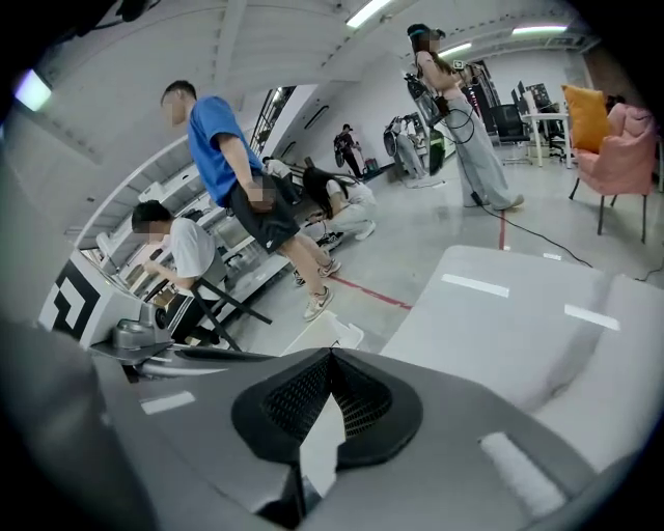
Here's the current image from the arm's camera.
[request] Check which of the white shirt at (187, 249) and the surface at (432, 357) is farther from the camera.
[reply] The white shirt at (187, 249), I'd say.
